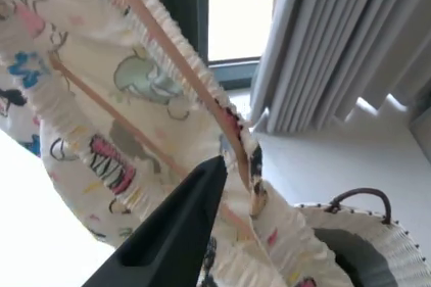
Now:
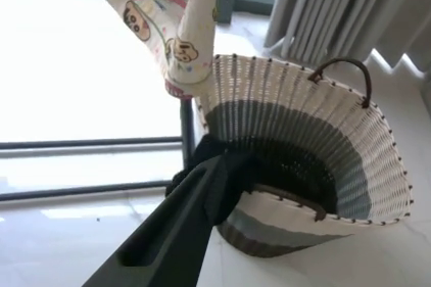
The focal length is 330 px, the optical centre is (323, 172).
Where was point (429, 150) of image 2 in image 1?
[430, 189]
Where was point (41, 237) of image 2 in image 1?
out of view
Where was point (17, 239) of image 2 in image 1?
out of view
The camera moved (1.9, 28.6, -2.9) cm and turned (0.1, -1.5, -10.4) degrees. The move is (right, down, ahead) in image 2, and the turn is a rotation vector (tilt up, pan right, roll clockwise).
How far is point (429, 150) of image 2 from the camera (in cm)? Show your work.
Match in image 1: (430, 189)
Lens distortion: small
With the camera's turn undone = (430, 189) rotated by (-0.1, 1.5, 10.4) degrees = (435, 210)
Disparity in y = 210 - 150 = 60 px
Pixels from centre = 210 - 172 = 38 px
Depth = (focal length * move down - pixels from centre * move ahead) / disparity = (330 * 28.6 - 38 * (-2.9)) / 60 = (9438 - (-110.2)) / 60 = 9548.2 / 60 = 159.1 cm
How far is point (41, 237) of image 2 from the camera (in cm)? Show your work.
Match in image 1: out of view, so can't triangulate
Estimated depth ~ 88.7 cm
